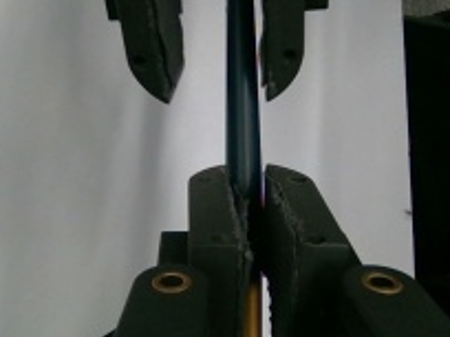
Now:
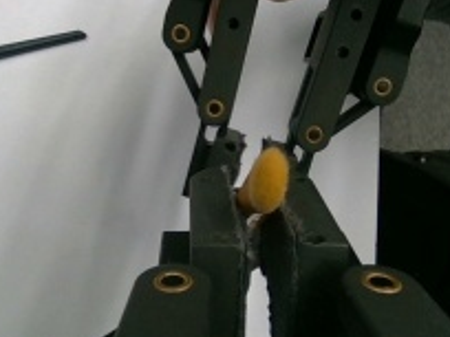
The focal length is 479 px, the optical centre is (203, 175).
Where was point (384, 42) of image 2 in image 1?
moved
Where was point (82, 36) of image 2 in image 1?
out of view
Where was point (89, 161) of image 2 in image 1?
[45, 109]
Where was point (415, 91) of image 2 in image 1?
out of view
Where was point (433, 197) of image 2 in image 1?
out of view
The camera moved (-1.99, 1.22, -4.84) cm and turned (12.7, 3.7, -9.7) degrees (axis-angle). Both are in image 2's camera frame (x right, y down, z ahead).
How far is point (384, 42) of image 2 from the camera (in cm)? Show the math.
Match in image 1: it moved, so can't triangulate
Depth ≈ 13.9 cm
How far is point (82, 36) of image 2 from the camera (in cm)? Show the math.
Match in image 1: out of view, so can't triangulate
Depth ≈ 29.3 cm
